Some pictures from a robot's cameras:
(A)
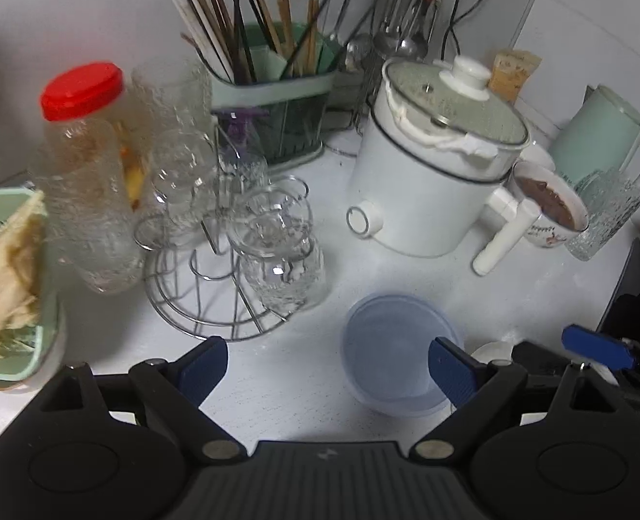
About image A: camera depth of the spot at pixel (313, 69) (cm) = 36.9
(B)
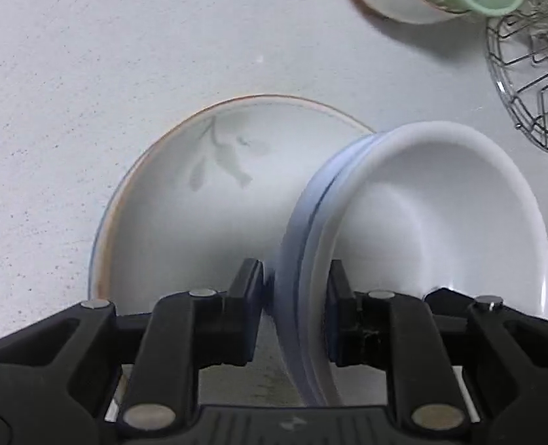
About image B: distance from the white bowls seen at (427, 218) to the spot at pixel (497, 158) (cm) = 4.4
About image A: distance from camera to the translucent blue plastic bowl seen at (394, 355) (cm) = 34.0
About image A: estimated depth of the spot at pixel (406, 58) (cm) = 36.2
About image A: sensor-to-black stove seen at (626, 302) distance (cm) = 44.7
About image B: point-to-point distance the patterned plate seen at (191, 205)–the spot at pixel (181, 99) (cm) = 6.6
